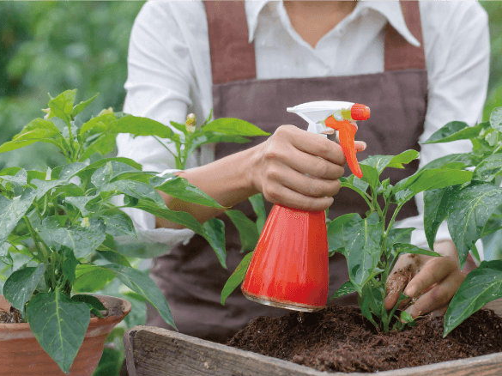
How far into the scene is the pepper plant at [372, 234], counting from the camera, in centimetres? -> about 77.5 cm
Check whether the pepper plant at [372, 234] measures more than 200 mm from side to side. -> yes
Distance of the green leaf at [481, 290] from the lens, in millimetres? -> about 782 mm
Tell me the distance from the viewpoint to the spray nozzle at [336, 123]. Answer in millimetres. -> about 777 mm
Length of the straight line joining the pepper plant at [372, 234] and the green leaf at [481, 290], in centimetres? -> about 12.4 cm
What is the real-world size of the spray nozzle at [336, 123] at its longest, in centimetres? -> about 8.9 cm
